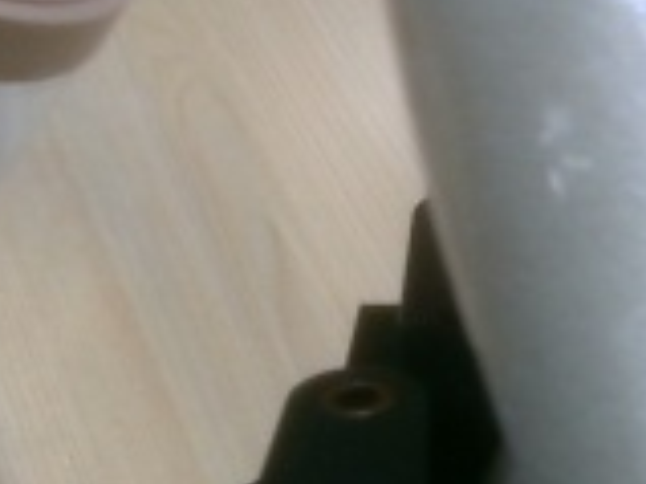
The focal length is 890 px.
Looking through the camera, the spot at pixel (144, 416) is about 23.8cm away.
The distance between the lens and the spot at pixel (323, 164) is 35.9cm.
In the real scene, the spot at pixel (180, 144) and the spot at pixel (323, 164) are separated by 6.6cm, point to point.
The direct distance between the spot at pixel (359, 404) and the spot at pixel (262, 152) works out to 26.5cm.
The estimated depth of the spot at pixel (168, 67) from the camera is 33.9cm.
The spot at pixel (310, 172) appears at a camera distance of 35.1cm.
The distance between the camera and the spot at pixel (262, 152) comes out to 34.0cm.
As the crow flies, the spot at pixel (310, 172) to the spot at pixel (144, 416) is 14.0cm.
